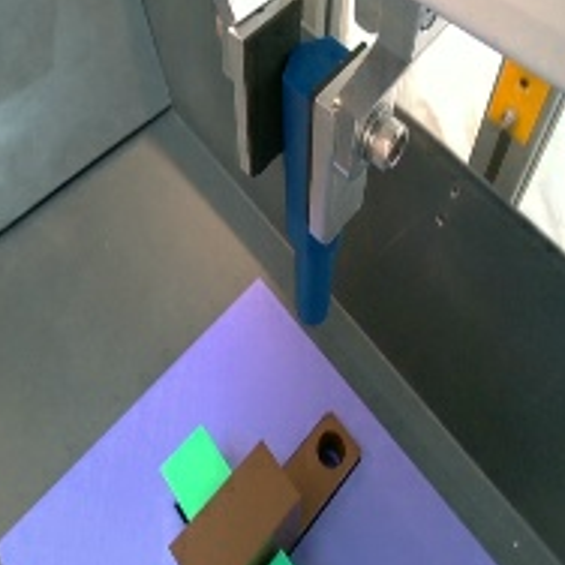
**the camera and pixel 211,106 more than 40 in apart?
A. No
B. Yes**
A. No

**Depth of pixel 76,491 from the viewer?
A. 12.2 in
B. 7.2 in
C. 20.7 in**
A. 12.2 in

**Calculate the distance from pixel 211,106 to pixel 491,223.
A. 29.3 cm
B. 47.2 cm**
A. 29.3 cm

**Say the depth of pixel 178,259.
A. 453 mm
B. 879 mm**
A. 453 mm

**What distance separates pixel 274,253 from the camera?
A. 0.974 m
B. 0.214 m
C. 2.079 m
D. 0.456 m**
D. 0.456 m

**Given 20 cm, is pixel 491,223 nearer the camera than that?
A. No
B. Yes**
A. No

